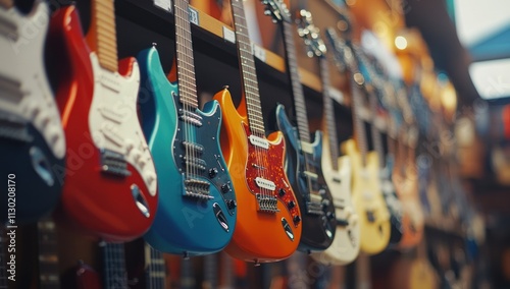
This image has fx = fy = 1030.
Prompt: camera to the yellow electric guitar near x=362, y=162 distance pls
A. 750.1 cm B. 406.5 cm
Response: B

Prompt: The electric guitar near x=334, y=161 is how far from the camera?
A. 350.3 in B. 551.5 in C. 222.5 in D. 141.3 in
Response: D

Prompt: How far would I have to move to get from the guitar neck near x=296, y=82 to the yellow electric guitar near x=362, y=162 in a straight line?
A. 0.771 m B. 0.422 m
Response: A

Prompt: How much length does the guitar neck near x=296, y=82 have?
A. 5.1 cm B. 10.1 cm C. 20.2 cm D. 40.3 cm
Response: D

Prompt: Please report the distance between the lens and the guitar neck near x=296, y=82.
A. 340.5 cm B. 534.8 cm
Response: A

